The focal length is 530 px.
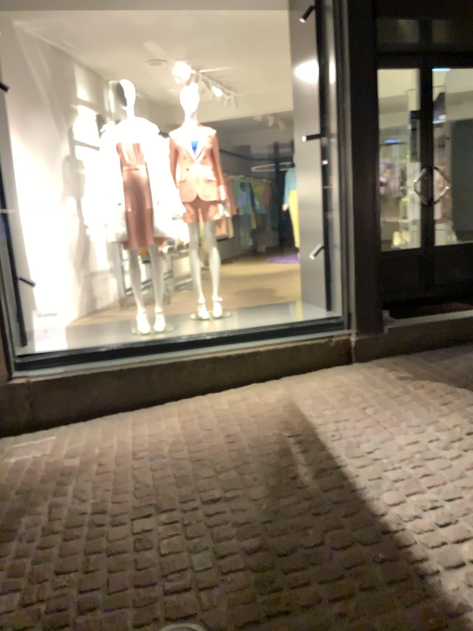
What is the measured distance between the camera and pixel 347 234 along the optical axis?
4.00 metres

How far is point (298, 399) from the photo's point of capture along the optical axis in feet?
11.5

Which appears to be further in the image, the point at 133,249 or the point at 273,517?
the point at 133,249

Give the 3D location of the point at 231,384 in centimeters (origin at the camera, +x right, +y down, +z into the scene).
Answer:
(-3, 56, 391)

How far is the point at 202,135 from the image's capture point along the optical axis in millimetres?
4457

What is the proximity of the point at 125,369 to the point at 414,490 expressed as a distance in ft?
7.00

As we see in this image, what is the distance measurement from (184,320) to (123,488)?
6.01 ft

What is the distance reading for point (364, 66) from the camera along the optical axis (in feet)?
12.5

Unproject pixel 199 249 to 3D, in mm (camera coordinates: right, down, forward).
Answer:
(-305, -506, 4492)

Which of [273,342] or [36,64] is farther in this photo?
[36,64]

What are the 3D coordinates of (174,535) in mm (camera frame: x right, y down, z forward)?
(-258, 965, 2256)

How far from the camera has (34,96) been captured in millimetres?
4496

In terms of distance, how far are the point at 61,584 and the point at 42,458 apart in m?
1.24

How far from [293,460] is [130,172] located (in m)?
2.42

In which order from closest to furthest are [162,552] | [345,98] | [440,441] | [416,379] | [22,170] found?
[162,552]
[440,441]
[416,379]
[345,98]
[22,170]

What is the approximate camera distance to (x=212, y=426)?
10.8ft

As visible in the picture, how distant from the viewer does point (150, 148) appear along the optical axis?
4051 mm

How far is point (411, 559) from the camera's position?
1.91 metres

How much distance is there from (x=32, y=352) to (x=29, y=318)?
286 mm

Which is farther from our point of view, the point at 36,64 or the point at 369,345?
the point at 36,64

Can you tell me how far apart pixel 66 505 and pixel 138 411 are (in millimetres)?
1134

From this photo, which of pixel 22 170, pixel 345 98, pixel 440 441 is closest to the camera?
pixel 440 441

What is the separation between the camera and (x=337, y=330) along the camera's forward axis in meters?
4.12
